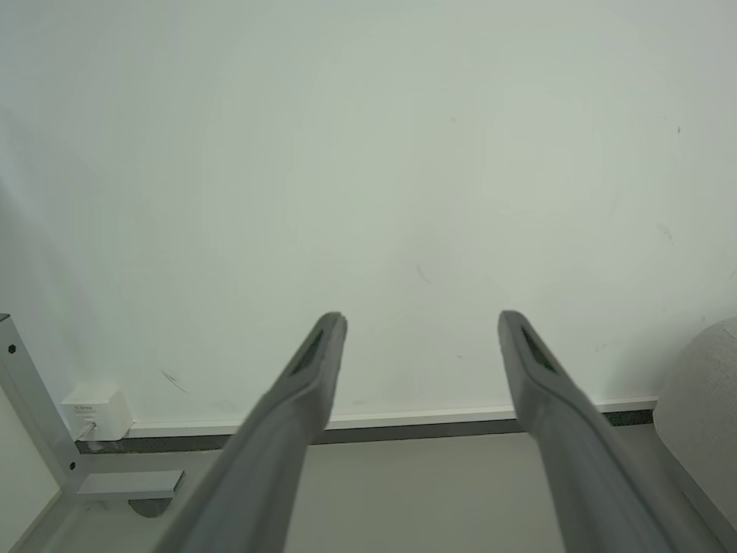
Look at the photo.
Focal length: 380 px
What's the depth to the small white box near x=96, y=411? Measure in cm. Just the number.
70.4
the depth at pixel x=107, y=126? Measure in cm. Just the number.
57.7
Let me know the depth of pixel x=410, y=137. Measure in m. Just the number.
0.560
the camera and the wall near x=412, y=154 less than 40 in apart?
yes
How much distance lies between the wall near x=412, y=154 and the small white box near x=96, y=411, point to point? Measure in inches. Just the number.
28.2
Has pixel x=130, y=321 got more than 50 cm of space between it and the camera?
yes
